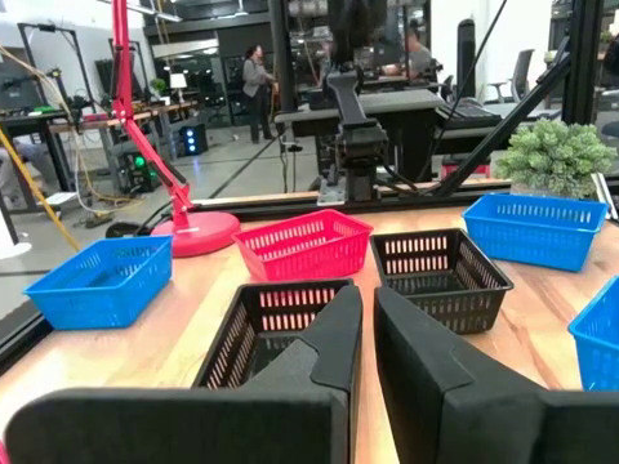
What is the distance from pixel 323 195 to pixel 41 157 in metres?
4.404

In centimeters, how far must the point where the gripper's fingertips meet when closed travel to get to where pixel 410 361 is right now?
3.9

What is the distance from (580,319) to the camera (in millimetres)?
288

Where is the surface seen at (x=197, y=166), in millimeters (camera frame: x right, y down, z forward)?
(-1220, -714, 4646)

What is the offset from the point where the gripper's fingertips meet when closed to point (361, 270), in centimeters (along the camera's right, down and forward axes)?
(5.2, 2.8, 42.1)

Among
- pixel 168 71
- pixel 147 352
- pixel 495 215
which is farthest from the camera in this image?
pixel 168 71

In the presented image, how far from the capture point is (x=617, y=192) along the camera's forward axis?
2.282 feet

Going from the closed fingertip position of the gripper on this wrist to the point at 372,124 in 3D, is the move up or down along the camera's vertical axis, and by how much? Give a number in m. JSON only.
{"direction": "up", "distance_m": 0.207}

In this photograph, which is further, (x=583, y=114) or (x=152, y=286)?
(x=583, y=114)

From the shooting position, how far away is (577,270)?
1.504 feet

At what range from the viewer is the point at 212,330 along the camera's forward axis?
44.1cm

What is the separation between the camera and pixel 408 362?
72 mm

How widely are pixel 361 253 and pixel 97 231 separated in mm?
3611

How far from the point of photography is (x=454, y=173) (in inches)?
28.51

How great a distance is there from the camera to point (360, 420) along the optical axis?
0.981 feet

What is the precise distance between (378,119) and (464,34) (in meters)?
1.433

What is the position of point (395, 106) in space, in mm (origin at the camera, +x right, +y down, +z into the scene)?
(211, -309, 1022)

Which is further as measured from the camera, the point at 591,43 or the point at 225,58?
the point at 225,58

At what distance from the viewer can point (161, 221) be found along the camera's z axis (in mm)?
725

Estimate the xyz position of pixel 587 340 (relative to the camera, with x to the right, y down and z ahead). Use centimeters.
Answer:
(18.5, 7.3, 26.9)

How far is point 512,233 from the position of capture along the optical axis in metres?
0.486

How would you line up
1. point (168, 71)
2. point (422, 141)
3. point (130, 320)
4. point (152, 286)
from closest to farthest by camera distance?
point (130, 320), point (152, 286), point (422, 141), point (168, 71)

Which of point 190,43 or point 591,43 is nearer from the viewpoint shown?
point 591,43

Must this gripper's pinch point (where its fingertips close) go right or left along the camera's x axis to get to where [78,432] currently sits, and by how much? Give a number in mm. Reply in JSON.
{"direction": "left", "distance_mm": 34}

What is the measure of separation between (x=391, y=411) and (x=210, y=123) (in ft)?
16.657

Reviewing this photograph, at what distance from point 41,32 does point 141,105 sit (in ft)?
3.558

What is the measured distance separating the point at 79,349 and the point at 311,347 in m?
0.442
